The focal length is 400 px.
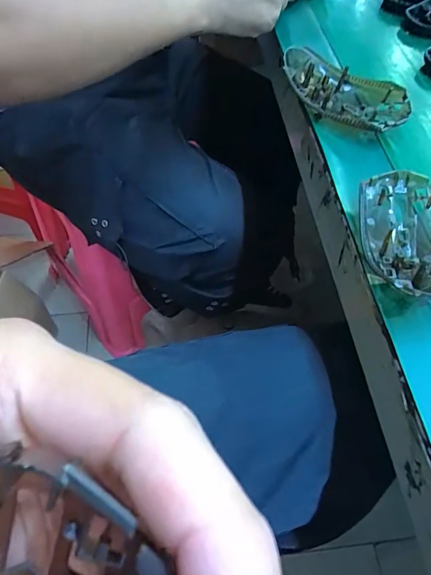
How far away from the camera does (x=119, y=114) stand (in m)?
0.554

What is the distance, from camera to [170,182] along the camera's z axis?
0.514 metres

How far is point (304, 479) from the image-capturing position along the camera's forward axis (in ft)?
0.953

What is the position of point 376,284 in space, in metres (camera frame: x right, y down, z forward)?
(0.102, -0.002, 0.257)

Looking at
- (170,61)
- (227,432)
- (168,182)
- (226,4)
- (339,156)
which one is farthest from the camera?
(170,61)

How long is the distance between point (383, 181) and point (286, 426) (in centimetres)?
18.4

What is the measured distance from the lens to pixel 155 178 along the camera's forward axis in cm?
51.7

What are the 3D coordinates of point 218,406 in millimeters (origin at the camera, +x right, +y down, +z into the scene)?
(2, 83, 281)

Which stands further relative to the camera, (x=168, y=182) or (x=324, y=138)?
(x=168, y=182)

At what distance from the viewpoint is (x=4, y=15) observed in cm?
27.4

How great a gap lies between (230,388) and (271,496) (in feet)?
0.272

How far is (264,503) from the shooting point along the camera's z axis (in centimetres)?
28.9

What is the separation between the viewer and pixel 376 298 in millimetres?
251

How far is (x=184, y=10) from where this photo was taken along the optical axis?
357 mm

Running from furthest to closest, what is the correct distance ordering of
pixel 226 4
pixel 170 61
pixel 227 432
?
pixel 170 61 → pixel 226 4 → pixel 227 432

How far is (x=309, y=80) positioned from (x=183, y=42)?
382 millimetres

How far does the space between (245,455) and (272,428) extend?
2.7cm

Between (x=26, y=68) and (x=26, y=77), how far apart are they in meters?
0.012

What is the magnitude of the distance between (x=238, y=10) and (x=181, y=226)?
23.2 cm

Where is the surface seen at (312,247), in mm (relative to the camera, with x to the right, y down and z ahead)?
(266, -108, 1111)

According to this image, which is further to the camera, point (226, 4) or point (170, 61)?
point (170, 61)

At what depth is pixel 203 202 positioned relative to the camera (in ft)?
1.652

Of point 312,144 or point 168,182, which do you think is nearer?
point 312,144
